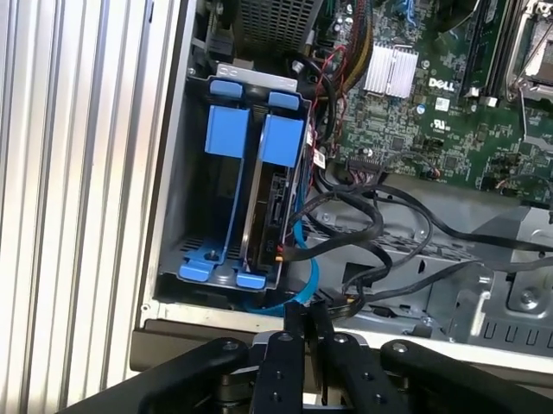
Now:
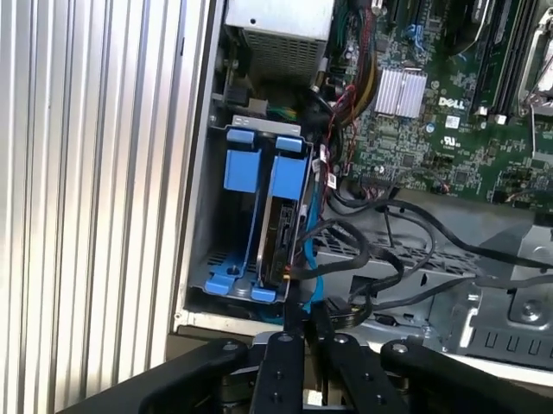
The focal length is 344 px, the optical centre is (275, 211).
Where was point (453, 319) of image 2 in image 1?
[457, 307]
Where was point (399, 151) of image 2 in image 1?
[388, 133]
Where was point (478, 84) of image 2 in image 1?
[468, 65]
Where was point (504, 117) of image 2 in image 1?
[494, 100]
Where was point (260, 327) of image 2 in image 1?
[248, 319]
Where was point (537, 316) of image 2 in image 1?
[535, 304]
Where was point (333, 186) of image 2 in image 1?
[322, 166]
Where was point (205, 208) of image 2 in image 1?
[180, 180]
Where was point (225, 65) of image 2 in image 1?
[207, 9]
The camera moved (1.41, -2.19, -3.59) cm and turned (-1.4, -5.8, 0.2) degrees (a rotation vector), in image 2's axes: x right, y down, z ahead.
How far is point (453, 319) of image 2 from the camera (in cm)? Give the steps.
Match in image 1: (457, 307)
Lens distortion: small
With the camera's turn undone = (457, 307) rotated by (1.4, 5.8, -0.2) degrees = (503, 303)
Parallax in x = 503 − 453 = 50 px
Pixels from centre = 503 − 275 = 228 px
Depth = (focal length × move right − pixels from centre × move ahead) / parallax = (344 × 1.41 − 228 × (-3.59)) / 50 = (485.04 − (-818.52)) / 50 = 1303.56 / 50 = 26.1 cm
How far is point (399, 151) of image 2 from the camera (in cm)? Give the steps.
Match in image 1: (388, 133)
Lens distortion: small
With the camera's turn undone = (388, 133) rotated by (1.4, 5.8, -0.2) degrees = (429, 120)
Parallax in y = 120 − 151 = -31 px
Pixels from centre = 120 − 211 = -91 px
Depth = (focal length × move down − pixels from centre × move ahead) / parallax = (344 × (-2.19) − (-91) × (-3.59)) / (-31) = (-753.36 − 326.69) / (-31) = -1080.05 / (-31) = 34.8 cm
